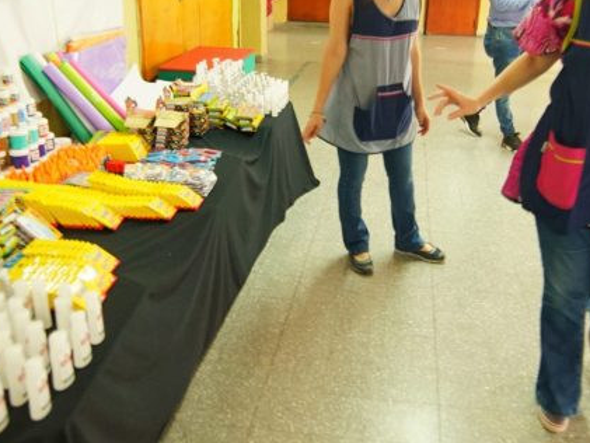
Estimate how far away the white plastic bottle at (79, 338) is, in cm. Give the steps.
Edge pixels: (75, 309), (84, 368)
Physical size ≈ 12.9 cm
Apparent size = √((84 − 75)² + (368 − 309)²) = 60 px
Focal length ≈ 630 px
Depth = focal length × physical size ÷ apparent size = 630 × 12.9 ÷ 60 = 135.4 cm
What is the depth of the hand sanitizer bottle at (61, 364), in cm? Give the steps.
Edge pixels: (57, 329), (64, 390)
Physical size ≈ 12.6 cm
Apparent size = √((64 − 57)² + (390 − 329)²) = 61 px
Depth = focal length × physical size ÷ apparent size = 630 × 12.6 ÷ 61 = 130.1 cm
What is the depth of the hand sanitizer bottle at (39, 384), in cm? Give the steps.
Edge pixels: (33, 355), (41, 419)
Physical size ≈ 12.3 cm
Apparent size = √((41 − 33)² + (419 − 355)²) = 64 px
Depth = focal length × physical size ÷ apparent size = 630 × 12.3 ÷ 64 = 121.1 cm
